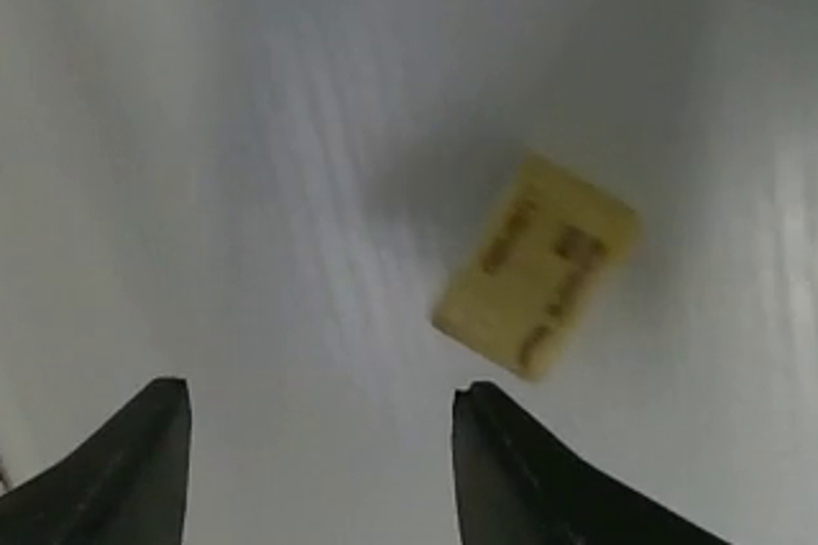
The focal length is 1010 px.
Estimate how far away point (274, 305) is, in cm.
19.3
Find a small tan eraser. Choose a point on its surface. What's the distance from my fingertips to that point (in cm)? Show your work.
Where the fingertips would meet: at (319, 404), depth: about 14.9 cm
Small tan eraser: at (538, 264), depth: about 16.2 cm
Ahead = object depth - fingertip depth = 16.2 - 14.9 = 1.3 cm
Right of the fingertips: about 3.5 cm
Down from the fingertips: about -2.0 cm
Straight-line distance = sqrt(ahead^2 + right^2 + down^2) = sqrt(1.3^2 + 3.5^2 + (-2.0)^2) = 4.2 cm
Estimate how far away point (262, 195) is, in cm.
18.5
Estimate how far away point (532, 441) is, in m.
0.115
